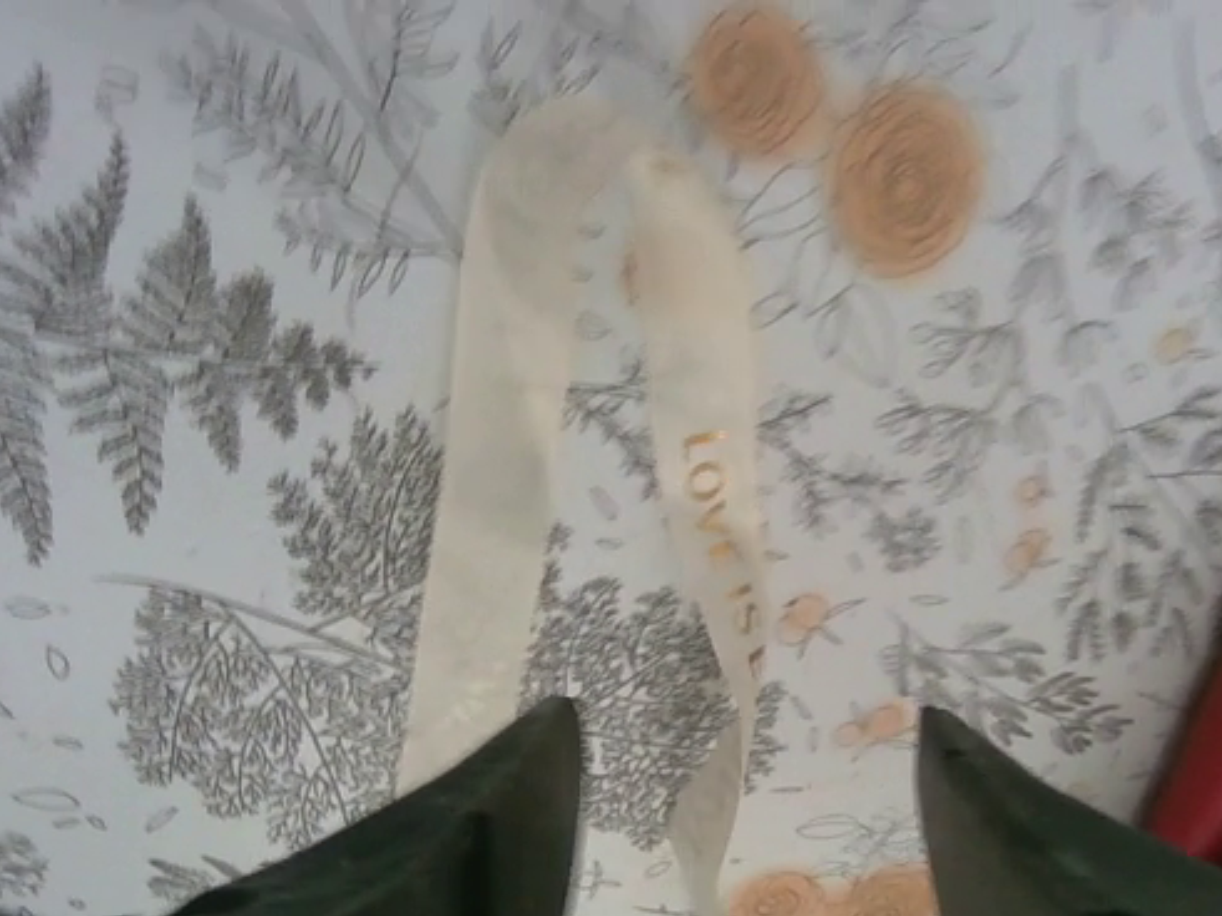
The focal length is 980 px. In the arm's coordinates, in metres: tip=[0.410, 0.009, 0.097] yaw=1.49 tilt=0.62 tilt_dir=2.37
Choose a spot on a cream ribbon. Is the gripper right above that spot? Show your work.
Cream ribbon: pixel (568, 148)
Where the gripper would land: (594, 545)
Offset right in the image ≈ -0.001 m
Offset up in the image ≈ 0.082 m
Image right, in the arm's axes = (cos(yaw), sin(yaw)) = (cos(1.49), sin(1.49)) = (0.081, 0.997)
Image up, in the arm's axes = (-sin(yaw), cos(yaw)) = (-0.997, 0.081)
Move = offset right * image right + offset up * image up = -0.001 * (0.081, 0.997) + 0.082 * (-0.997, 0.081) = (-0.082, 0.006) m
Goal = tip + move = (0.410, 0.009) + (-0.082, 0.006) = (0.328, 0.015) m
Length of the move = sqrt((-0.082)^2 + 0.006^2) = 0.082 m
Lined up (within 0.02 m)? 0.082 >= 0.02, so no
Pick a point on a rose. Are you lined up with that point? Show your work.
Rose: pixel (907, 172)
Where the gripper would land: (594, 545)
Offset right in the image ≈ 0.074 m
Offset up in the image ≈ 0.077 m
Image right, in the arm's axes = (cos(yaw), sin(yaw)) = (cos(1.49), sin(1.49)) = (0.081, 0.997)
Image up, in the arm's axes = (-sin(yaw), cos(yaw)) = (-0.997, 0.081)
Move = offset right * image right + offset up * image up = 0.074 * (0.081, 0.997) + 0.077 * (-0.997, 0.081) = (-0.071, 0.080) m
Goal = tip + move = (0.410, 0.009) + (-0.071, 0.080) = (0.339, 0.089) m
Length of the move = sqrt((-0.071)^2 + 0.080^2) = 0.107 m
Lined up (within 0.02 m)? 0.107 >= 0.02, so no
